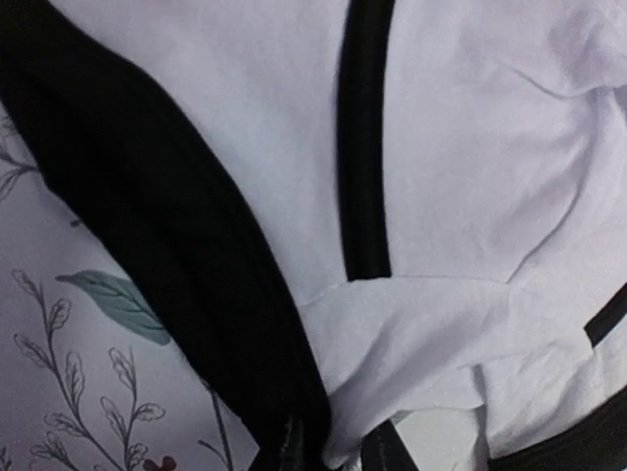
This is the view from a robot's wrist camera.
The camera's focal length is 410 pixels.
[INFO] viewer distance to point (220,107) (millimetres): 92
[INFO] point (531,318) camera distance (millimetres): 99
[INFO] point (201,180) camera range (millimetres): 92
